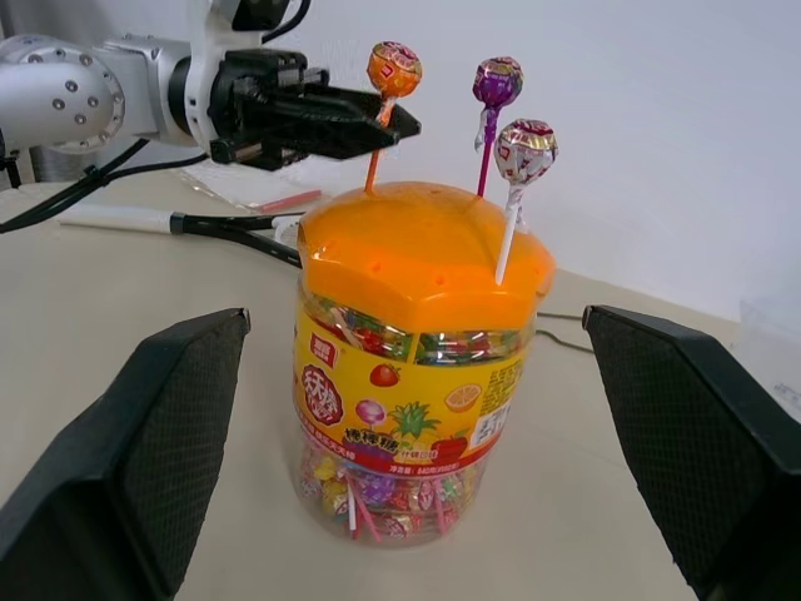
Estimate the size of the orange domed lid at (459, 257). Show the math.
Physical size ≈ 12.2 cm
Edges: (302, 257), (551, 257)
Size in pixels = 551 - 302 = 249 px
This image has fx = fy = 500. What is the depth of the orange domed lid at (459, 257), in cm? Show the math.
Distance = focal length × physical size / size in pixels = 500 × 12.2 / 249 = 24.5 cm
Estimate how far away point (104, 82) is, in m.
0.272
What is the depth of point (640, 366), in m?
0.082
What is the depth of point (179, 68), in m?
0.278
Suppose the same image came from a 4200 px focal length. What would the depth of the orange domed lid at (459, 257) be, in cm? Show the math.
Distance = focal length × physical size / size in pixels = 4200 × 12.2 / 249 = 205.8 cm
